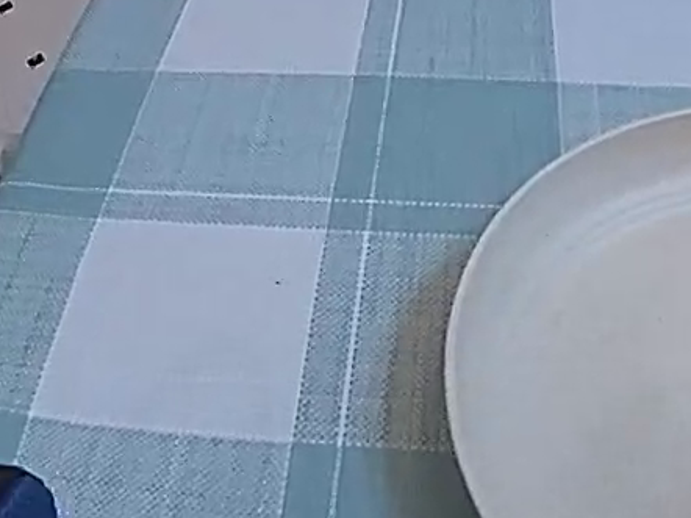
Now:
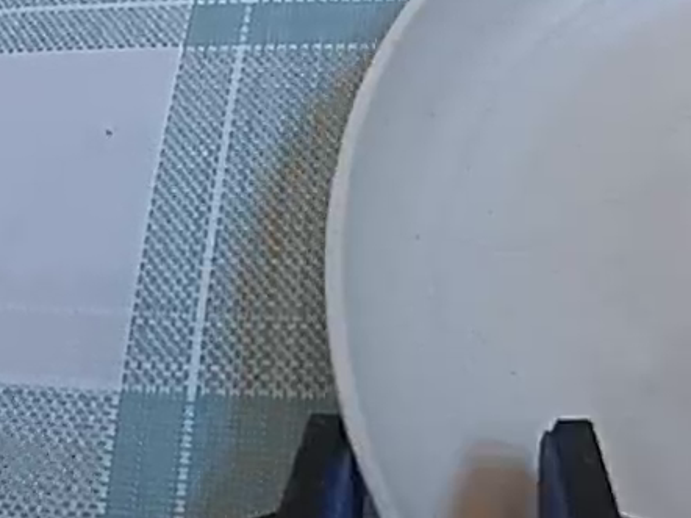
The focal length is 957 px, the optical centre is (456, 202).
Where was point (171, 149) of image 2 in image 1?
[322, 295]
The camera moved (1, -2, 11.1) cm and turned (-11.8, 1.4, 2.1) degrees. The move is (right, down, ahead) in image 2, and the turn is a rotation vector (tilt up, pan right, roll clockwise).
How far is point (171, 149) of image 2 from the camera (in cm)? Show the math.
Match in image 1: (322, 295)
Lens distortion: too large to triangulate
Depth by eye ≈ 20.0 cm
